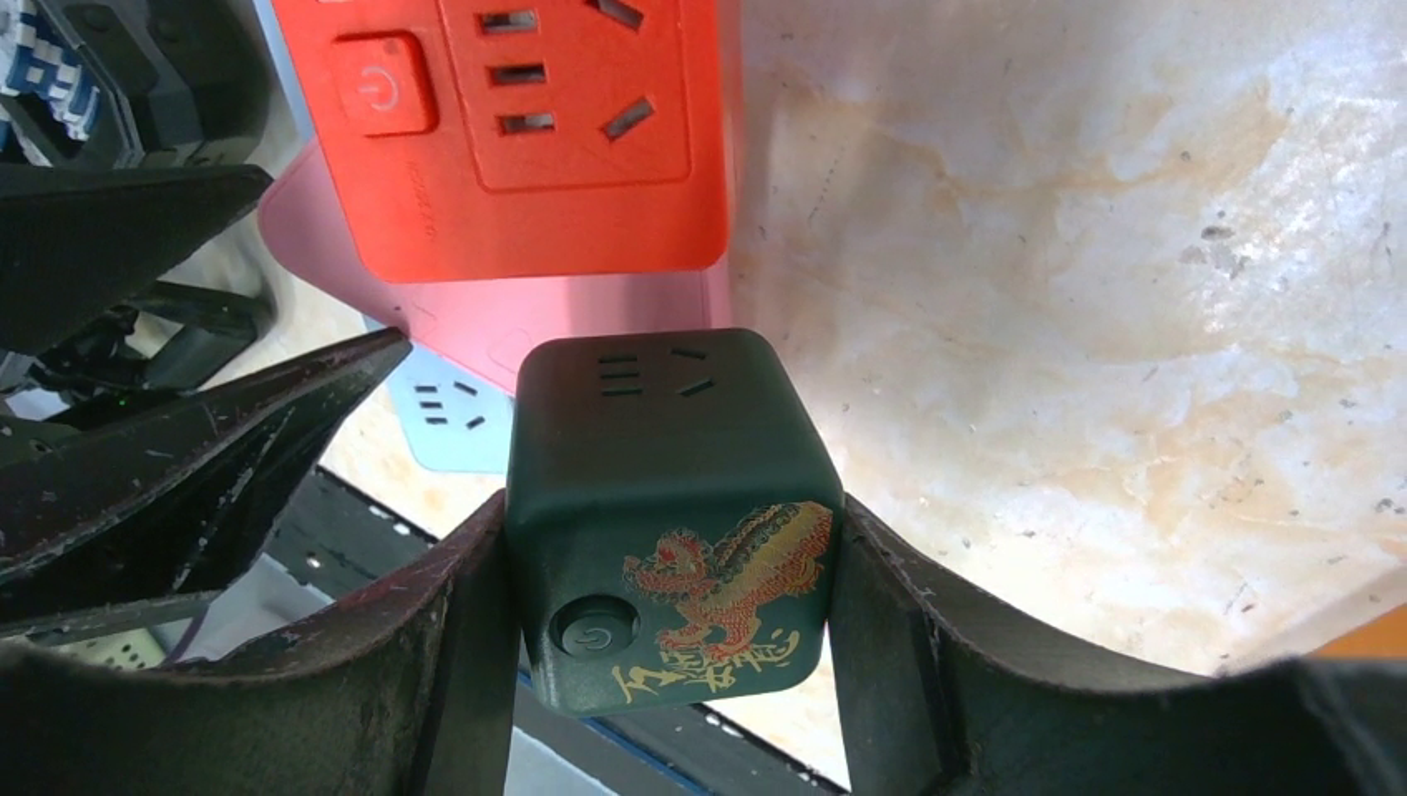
Using a camera-centered coordinate system with x forward, y left, z up, where is the dark green cube plug, in centimetres?
Answer:
(11.1, 0.4, -1.5)
Along the camera axes (x forward, y left, z up), how far is the orange power strip from the camera in each direction? Give signed values in centimetres.
Answer:
(10.0, 2.4, 4.0)
